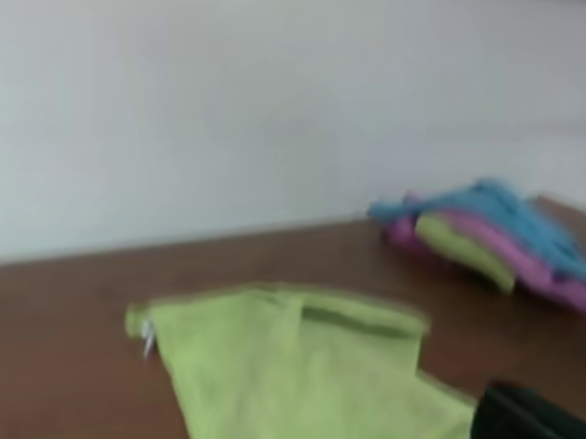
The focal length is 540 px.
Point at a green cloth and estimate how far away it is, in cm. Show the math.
Location: (460, 248)
Edges: (418, 220), (513, 287)
Span in the image = √((513 − 418)² + (287 − 220)²) = 116 px
Real span ≈ 13.4 cm
Depth = focal length × real span / span in the image = 540 × 13.4 / 116 = 62.4 cm
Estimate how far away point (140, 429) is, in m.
0.39
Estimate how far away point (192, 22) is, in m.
0.66
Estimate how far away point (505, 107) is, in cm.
96.9
